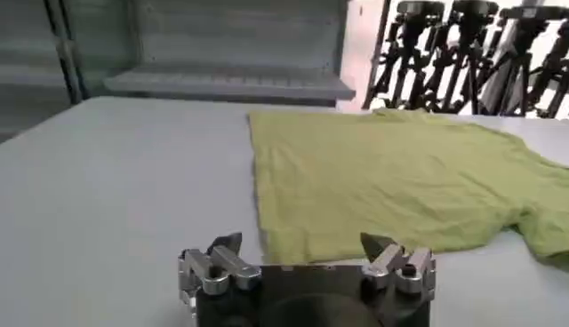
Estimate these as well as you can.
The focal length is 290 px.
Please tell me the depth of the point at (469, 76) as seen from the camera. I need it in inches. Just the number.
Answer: 52.1
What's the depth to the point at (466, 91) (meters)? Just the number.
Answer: 1.404
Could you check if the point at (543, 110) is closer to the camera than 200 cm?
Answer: Yes
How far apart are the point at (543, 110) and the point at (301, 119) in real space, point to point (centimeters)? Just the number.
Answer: 141.1
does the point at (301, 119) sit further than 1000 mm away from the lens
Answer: No
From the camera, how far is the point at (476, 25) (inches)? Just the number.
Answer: 47.1
